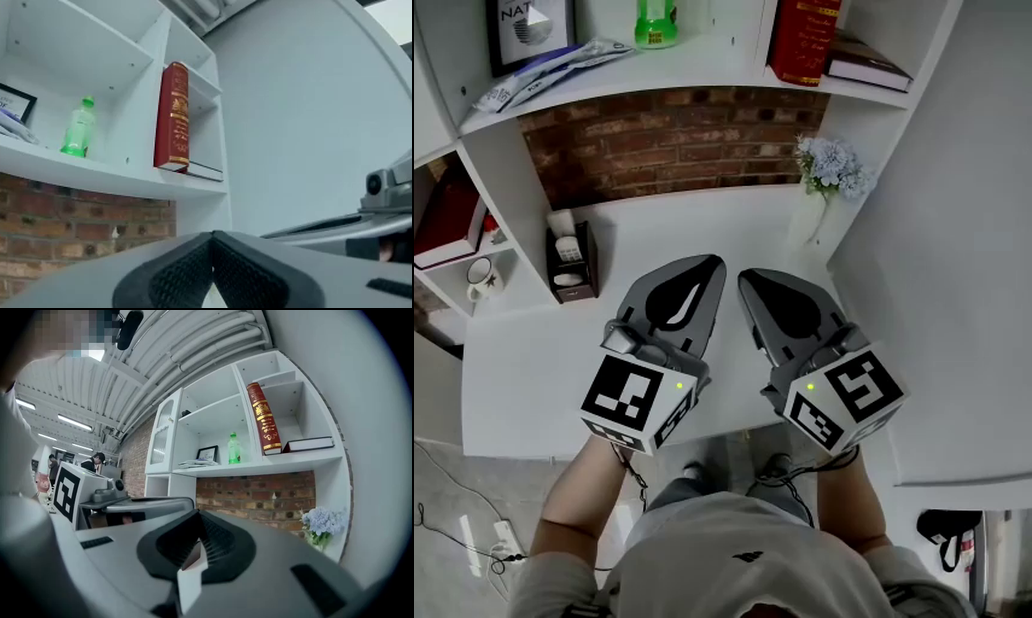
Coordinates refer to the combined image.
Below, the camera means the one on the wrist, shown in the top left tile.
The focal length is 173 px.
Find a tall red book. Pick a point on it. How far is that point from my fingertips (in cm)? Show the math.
Where the fingertips would meet: at (222, 228), depth: about 11.0 cm
Tall red book: at (176, 118), depth: about 36.0 cm
Forward = object depth - fingertip depth = 36.0 - 11.0 = 25.0 cm
Right of the fingertips: about -8.0 cm
Down from the fingertips: about -11.7 cm
Distance = sqrt(forward^2 + right^2 + down^2) = sqrt(25.0^2 + (-8.0)^2 + (-11.7)^2) = 28.7 cm
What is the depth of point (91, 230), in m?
0.436
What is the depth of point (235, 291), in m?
0.077
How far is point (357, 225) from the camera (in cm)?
8.6
